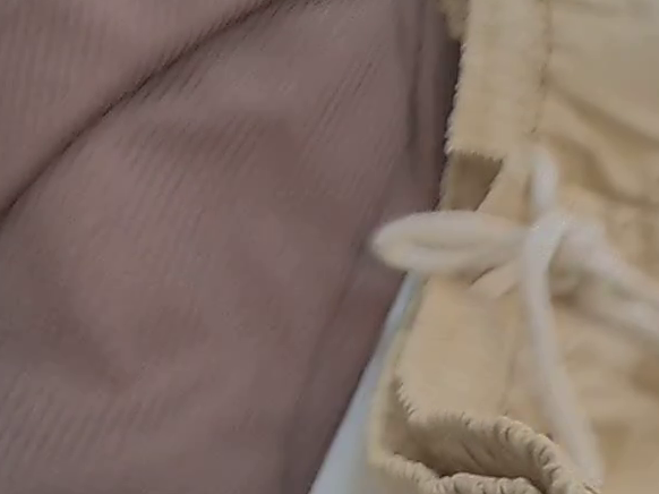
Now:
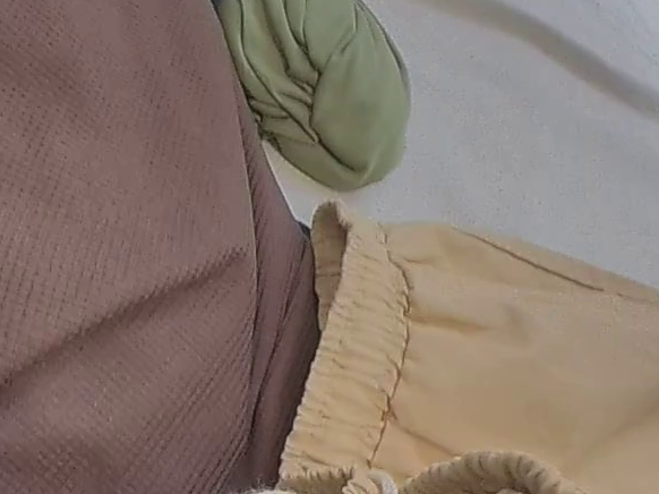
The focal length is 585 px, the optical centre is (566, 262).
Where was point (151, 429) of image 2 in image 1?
[324, 105]
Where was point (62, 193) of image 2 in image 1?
out of view
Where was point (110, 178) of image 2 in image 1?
out of view
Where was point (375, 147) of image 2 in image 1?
out of view
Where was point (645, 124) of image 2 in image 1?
out of view
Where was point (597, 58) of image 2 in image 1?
out of view
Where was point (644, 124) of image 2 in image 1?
out of view
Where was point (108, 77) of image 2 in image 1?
out of view
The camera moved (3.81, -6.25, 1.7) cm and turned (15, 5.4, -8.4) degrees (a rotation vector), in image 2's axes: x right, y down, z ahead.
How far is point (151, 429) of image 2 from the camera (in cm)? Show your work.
Same point in image 1: (324, 105)
Lens distortion: too large to triangulate
Estimated depth ≈ 14.3 cm
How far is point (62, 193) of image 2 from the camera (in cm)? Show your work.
Same point in image 1: out of view, so can't triangulate
Estimated depth ≈ 13.4 cm
